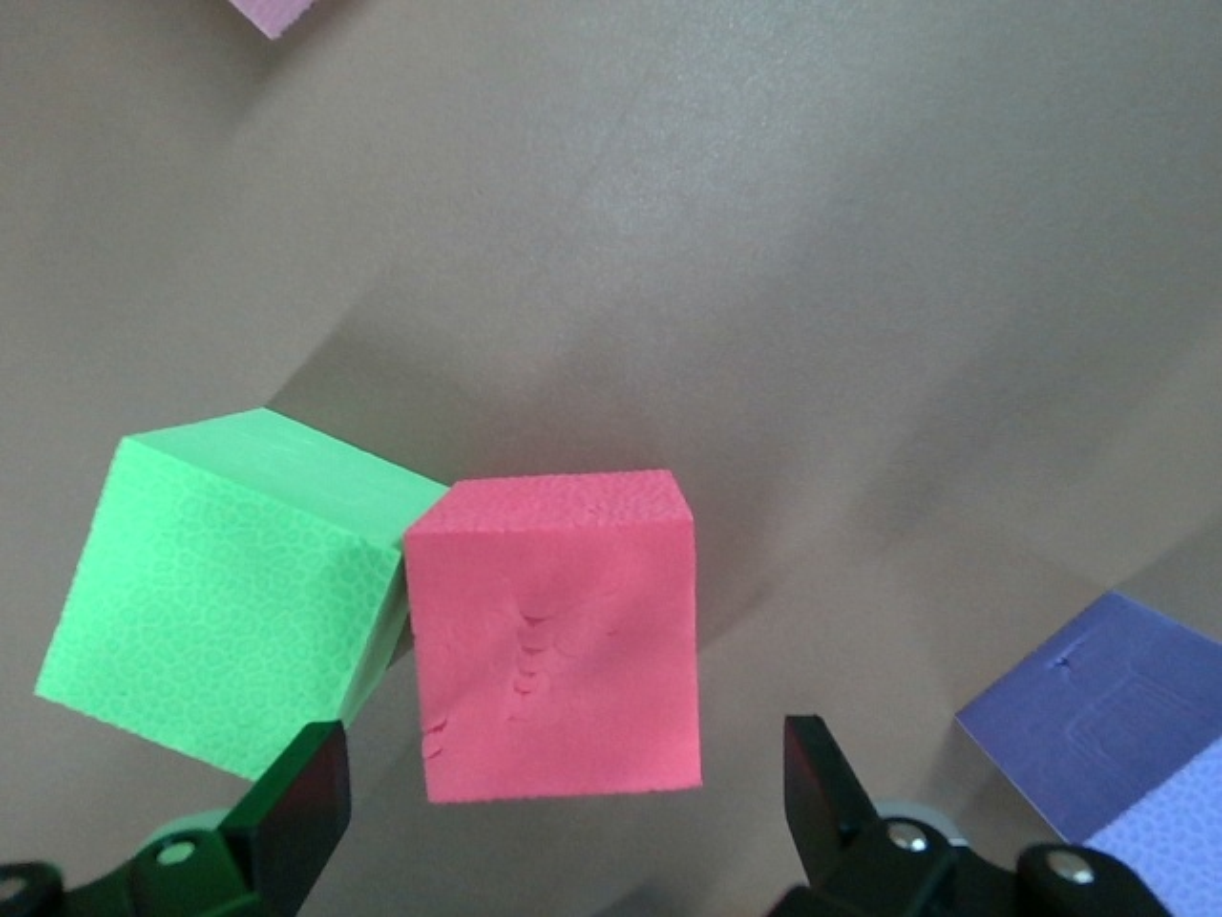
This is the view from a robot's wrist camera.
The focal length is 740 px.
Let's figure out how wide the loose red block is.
I'd estimate 5.9cm.
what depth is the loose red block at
About 15.5cm.
